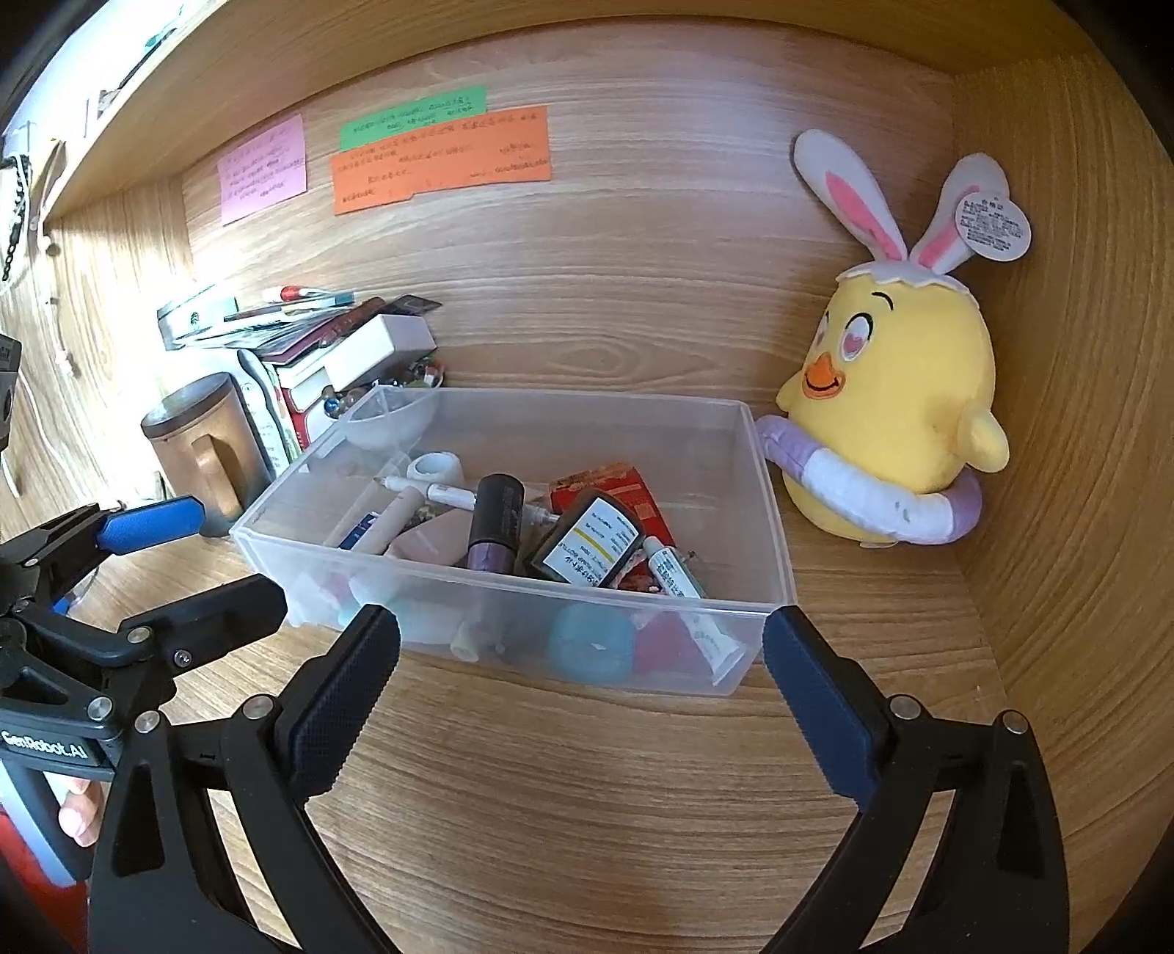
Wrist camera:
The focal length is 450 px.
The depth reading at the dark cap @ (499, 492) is 236 millimetres.
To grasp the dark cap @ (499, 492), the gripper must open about 24 millimetres.
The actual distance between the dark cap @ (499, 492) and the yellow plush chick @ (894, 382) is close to 215 millimetres.
